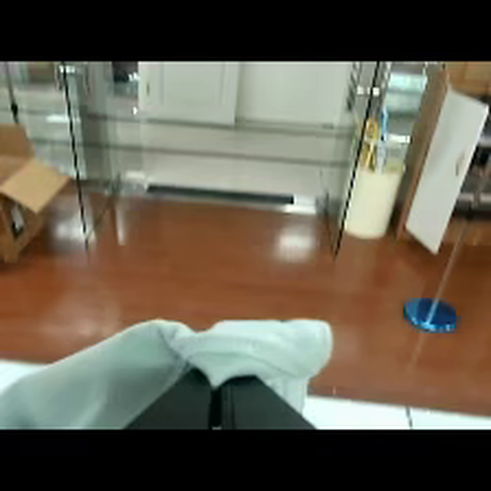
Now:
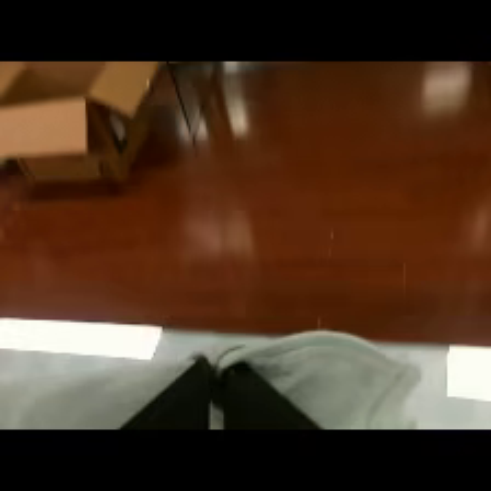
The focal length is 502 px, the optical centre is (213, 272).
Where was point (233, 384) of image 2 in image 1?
on the gripper
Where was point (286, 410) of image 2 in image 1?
on the gripper
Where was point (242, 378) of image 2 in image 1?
on the gripper
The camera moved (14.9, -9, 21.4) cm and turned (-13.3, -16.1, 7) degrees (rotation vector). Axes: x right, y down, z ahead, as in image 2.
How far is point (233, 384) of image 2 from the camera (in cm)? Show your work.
In image 1: it moves with the camera, so can't triangulate
Depth ~ 16.7 cm
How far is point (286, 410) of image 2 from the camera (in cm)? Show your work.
In image 1: it moves with the camera, so can't triangulate
Depth ~ 14.3 cm
